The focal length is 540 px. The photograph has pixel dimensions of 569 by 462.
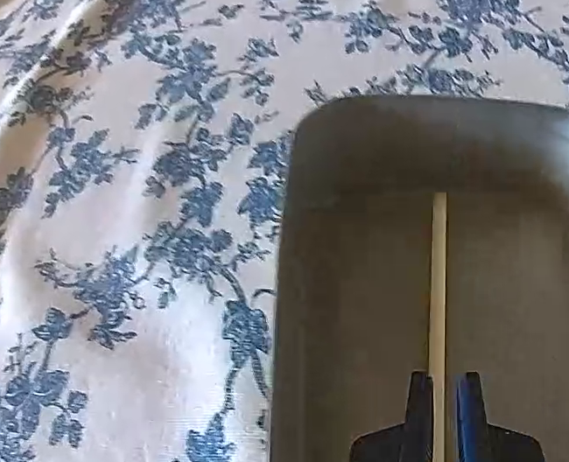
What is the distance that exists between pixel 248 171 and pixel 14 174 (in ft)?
0.438

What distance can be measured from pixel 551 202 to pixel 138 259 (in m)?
0.179

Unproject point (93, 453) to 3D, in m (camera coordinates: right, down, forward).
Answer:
(-0.075, 0.078, 0.178)

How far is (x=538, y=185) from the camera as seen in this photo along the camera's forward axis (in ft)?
0.683

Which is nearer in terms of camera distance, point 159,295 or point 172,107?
point 159,295

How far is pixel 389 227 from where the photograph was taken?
216 millimetres

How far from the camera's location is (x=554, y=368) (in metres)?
0.175

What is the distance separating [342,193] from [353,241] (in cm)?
2.0

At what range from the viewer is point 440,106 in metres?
0.191

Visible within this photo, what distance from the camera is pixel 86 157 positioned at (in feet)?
0.874

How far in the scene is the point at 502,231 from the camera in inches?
8.26

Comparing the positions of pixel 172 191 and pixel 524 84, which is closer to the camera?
pixel 172 191

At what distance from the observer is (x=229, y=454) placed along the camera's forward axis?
173 millimetres

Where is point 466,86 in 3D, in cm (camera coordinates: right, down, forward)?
(9.5, -8.0, 27.3)

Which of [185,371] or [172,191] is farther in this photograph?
[172,191]

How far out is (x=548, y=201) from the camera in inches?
8.34

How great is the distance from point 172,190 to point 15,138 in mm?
116

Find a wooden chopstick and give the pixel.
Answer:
(438, 360)
